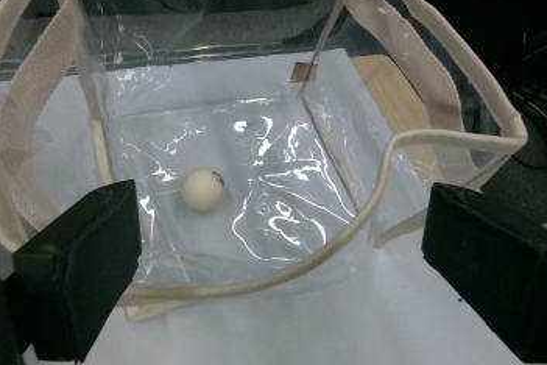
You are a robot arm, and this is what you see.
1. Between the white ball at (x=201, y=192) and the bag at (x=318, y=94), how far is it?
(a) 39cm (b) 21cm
(b) 21cm
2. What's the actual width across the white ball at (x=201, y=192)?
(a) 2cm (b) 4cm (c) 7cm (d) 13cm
(b) 4cm
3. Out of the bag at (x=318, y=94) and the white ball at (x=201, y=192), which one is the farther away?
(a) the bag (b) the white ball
(a) the bag
